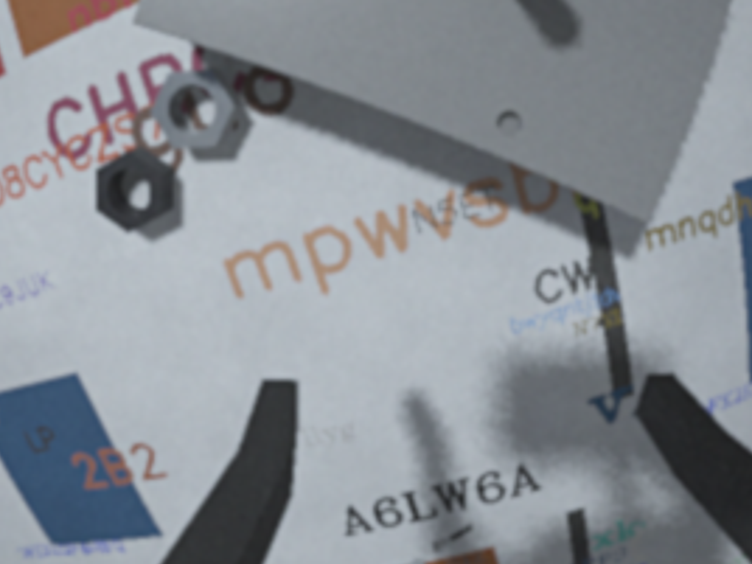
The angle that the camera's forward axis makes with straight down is 18 degrees.
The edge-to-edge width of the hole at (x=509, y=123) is 0.7 centimeters.
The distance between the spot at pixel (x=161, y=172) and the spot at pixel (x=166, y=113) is 2.0 centimeters.
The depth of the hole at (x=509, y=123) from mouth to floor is 0.4 centimeters.
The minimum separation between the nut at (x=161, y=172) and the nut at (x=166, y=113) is 0.9 centimeters.
